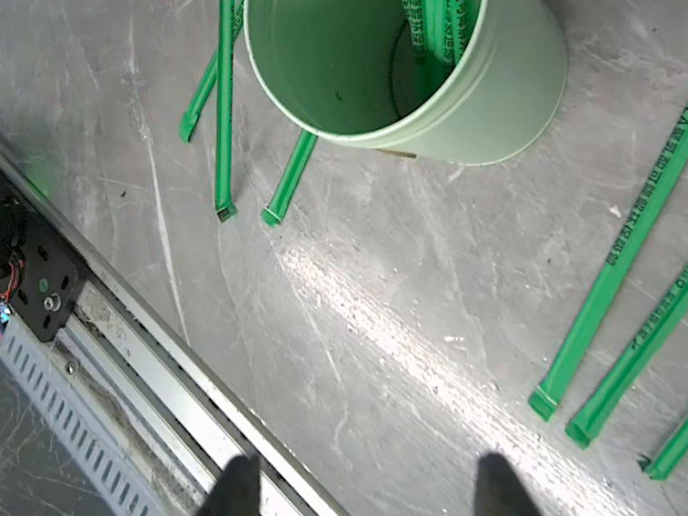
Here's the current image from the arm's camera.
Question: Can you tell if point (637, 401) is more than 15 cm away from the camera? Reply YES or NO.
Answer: YES

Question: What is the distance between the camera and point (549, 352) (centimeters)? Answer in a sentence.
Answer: Point (549, 352) sits 34.3 cm from the camera.

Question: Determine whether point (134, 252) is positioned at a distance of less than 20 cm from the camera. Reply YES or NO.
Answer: NO

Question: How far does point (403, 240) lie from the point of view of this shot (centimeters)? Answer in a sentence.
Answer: Looking through the camera, point (403, 240) is about 37.7 cm away.

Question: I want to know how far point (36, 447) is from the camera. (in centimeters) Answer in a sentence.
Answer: Looking through the camera, point (36, 447) is about 53.5 cm away.

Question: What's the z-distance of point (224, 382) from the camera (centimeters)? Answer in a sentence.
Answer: From the viewpoint of this photo, point (224, 382) is 44.7 cm away.

